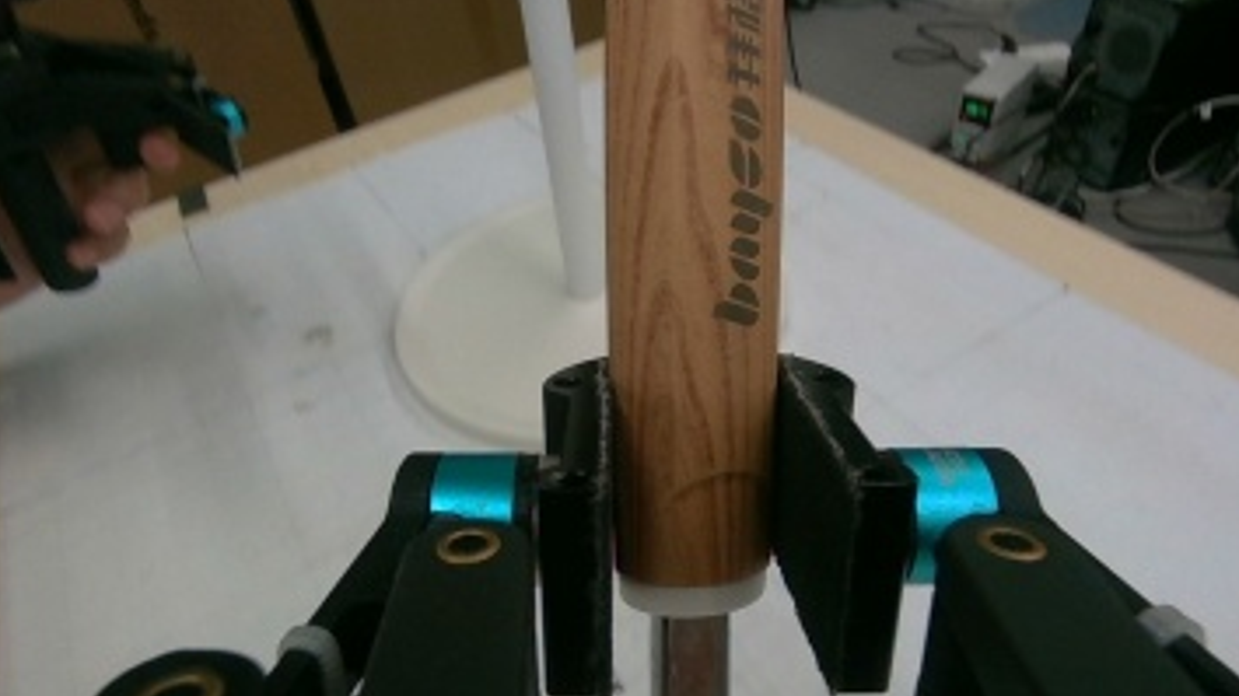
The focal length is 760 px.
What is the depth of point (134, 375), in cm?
41.8
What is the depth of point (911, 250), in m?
0.417
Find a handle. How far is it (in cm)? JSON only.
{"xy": [691, 26], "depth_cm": 8.6}
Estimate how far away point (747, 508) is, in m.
0.094
